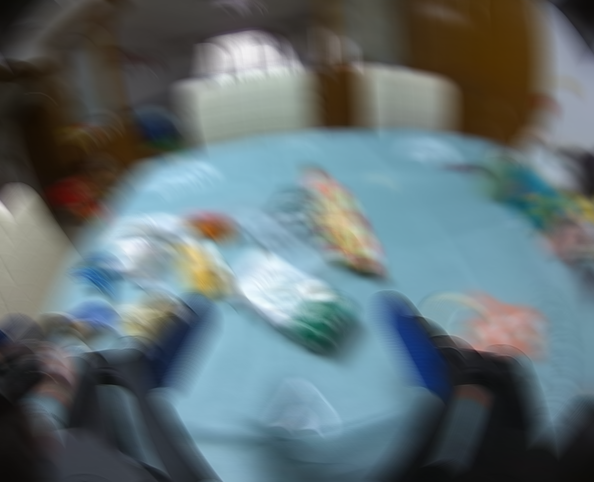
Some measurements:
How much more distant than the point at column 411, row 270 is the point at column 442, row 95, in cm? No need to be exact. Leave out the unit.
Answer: 39
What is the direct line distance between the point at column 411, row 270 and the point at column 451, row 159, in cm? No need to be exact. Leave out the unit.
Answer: 41
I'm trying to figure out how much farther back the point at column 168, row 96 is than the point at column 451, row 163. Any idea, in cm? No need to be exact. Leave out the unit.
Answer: 322
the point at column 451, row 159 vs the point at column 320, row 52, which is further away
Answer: point at column 320, row 52
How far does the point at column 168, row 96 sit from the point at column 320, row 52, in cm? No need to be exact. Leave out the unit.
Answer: 331
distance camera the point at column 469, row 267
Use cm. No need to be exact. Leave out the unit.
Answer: 23
